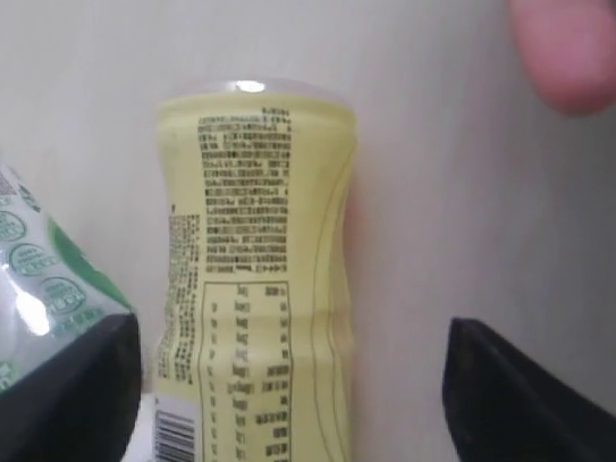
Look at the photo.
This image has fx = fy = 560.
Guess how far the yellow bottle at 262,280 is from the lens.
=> 15.5 cm
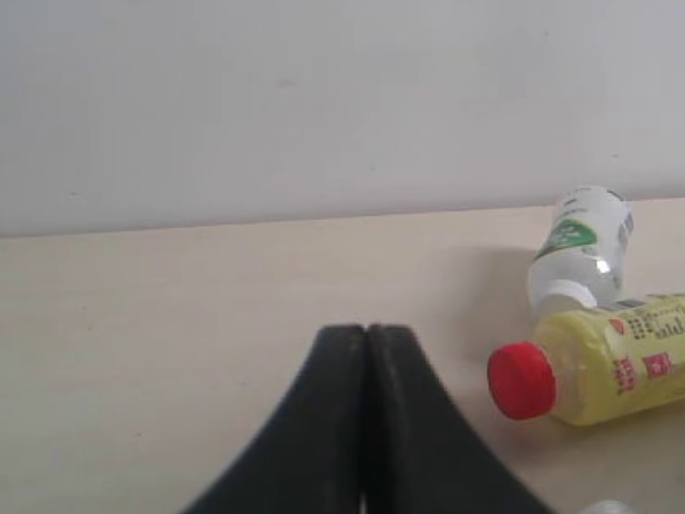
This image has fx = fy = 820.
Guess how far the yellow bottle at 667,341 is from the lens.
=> 47.1 cm
